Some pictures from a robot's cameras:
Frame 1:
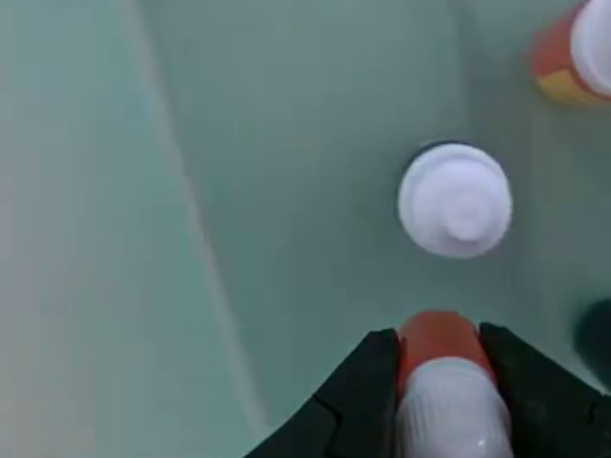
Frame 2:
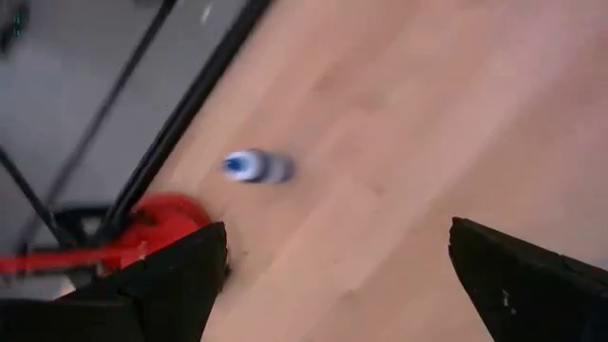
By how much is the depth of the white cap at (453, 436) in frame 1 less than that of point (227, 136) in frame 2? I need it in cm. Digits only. 33.2
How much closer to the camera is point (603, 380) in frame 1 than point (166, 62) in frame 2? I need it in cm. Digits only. 126.3
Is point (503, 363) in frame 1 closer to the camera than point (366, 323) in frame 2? Yes.
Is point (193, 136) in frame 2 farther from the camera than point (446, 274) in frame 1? Yes.
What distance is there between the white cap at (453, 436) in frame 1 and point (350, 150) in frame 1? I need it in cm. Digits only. 6.5
